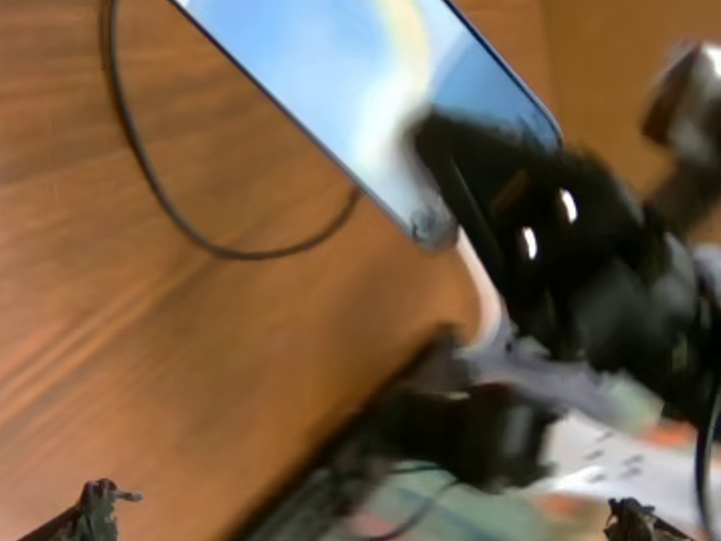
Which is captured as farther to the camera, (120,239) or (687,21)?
(687,21)

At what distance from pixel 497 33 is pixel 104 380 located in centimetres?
63.8

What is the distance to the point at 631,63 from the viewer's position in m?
0.893

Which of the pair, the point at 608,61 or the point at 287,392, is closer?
the point at 287,392

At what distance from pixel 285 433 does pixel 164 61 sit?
0.290 m

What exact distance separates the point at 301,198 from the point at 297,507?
0.247m

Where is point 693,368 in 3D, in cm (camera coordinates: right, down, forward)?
(14.1, 4.1, 27.2)

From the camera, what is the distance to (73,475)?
38.2 cm

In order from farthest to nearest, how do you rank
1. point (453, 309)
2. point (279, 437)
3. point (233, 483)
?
point (453, 309)
point (279, 437)
point (233, 483)

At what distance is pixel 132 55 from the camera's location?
0.410 m

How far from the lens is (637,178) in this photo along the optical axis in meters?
0.948

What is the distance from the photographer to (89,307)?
38.9cm

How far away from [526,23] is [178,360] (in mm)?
678

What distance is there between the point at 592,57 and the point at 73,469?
837 mm

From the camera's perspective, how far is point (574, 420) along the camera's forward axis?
51.2 centimetres

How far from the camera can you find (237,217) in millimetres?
480

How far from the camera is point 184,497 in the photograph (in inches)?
17.58

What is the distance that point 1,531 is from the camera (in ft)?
1.142

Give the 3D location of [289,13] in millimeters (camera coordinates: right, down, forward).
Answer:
(-27, -97, 254)

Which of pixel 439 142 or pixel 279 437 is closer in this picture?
pixel 439 142

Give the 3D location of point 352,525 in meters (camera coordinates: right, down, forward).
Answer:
(-0.007, 0.227, 0.571)

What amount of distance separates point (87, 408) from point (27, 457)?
4.2 centimetres

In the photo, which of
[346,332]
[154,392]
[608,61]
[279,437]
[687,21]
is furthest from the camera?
[608,61]
